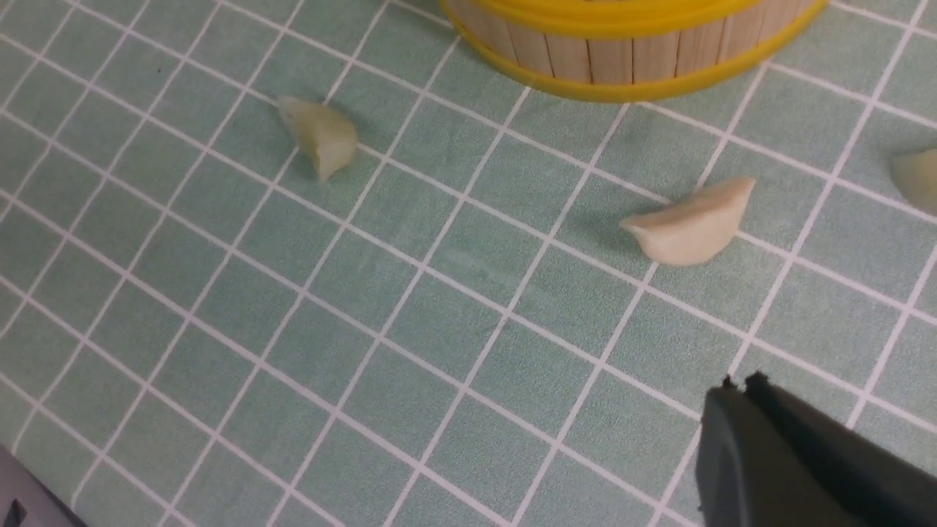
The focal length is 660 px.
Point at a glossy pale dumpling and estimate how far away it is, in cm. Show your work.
Pixel: (684, 233)
Opposite edges: (685, 198), (710, 259)
Size in the image = sqrt((710 - 685)^2 + (259 - 198)^2) = 66 px
Actual size ≈ 2.8 cm
Distance = focal length * actual size / size in the image = 660 * 2.8 / 66 = 28.0 cm
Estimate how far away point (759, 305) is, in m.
0.28
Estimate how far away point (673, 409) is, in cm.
28.0
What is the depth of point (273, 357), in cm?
32.6
